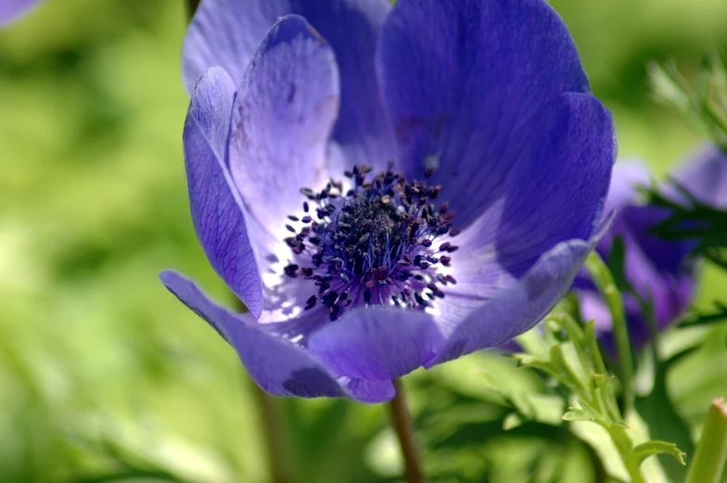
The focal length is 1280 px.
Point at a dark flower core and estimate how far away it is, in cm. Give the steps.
Location: (372, 243)
Endpoints: (290, 247), (455, 234)
Size in the image = √((455 - 290)² + (247 - 234)²) = 166 px
True size ≈ 2.5 cm
Distance = focal length × true size / size in the image = 1280 × 2.5 / 166 = 19.3 cm
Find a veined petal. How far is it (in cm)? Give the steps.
Location: (281, 143)
Endpoints: (267, 301), (295, 15)
Size in the image = √((295 - 267)² + (301 - 15)²) = 287 px
True size ≈ 4.3 cm
Distance = focal length × true size / size in the image = 1280 × 4.3 / 287 = 19.2 cm
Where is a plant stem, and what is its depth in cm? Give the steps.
Location: (616, 324)
Endpoints: (597, 254), (632, 404)
Size in the image = √((632 - 597)² + (404 - 254)²) = 154 px
True size ≈ 2.1 cm
Distance = focal length × true size / size in the image = 1280 × 2.1 / 154 = 17.5 cm
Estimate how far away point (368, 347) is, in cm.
15.5
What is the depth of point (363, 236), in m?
0.193
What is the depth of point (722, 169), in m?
0.217
